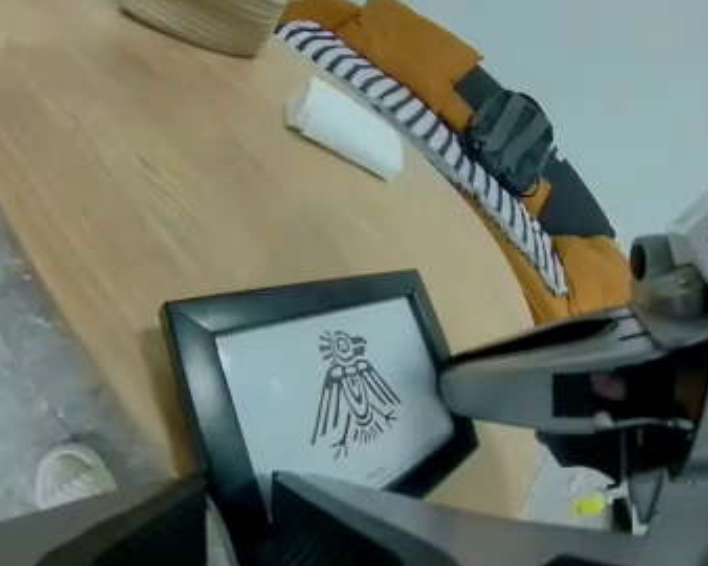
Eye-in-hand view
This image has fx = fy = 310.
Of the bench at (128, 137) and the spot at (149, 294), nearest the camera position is the spot at (149, 294).
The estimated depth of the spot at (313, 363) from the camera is 5.3 in.
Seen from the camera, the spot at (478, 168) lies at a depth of 44.5 in.
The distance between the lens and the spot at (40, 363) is 12.7 in.
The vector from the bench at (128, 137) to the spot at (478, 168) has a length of 46.0 in.
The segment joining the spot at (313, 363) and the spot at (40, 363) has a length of 20.0 in.
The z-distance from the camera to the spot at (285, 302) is 5.0 in.
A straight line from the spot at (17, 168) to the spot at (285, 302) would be 6.0 in long.
